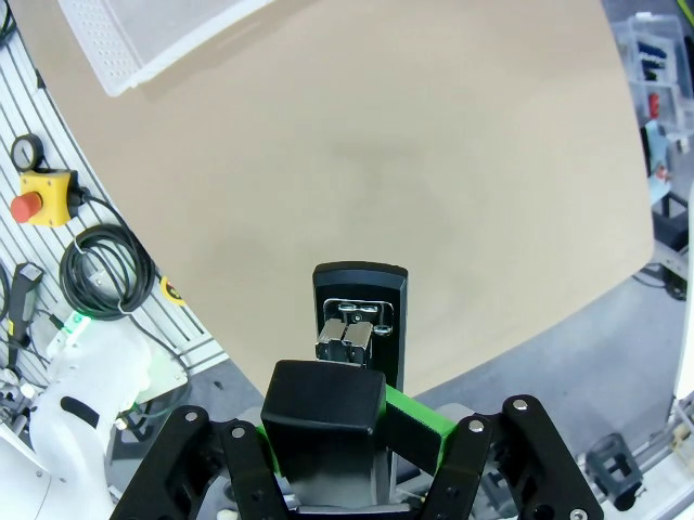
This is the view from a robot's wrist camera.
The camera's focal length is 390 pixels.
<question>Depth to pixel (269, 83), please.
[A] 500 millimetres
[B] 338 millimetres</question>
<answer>[B]</answer>
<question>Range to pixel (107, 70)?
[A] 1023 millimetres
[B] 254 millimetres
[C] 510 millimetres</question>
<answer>[B]</answer>
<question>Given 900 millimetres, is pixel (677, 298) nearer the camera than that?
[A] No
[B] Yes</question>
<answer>[A]</answer>
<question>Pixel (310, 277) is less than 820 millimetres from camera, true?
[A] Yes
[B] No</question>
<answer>[A]</answer>
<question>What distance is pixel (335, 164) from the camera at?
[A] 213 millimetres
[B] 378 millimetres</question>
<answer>[B]</answer>
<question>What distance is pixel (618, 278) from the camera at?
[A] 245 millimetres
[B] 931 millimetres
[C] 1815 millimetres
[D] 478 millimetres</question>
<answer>[D]</answer>
